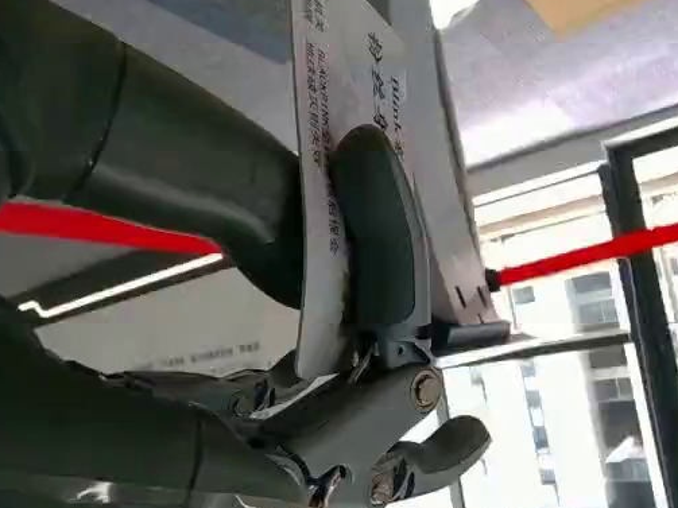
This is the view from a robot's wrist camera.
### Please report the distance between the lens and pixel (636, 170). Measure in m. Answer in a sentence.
The z-distance from the camera to pixel (636, 170) is 3.50 metres.

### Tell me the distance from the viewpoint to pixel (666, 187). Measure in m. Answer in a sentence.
The distance from the camera to pixel (666, 187) comes out to 3.42 metres.

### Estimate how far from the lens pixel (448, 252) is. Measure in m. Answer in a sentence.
Pixel (448, 252) lies at roughly 1.25 metres from the camera.

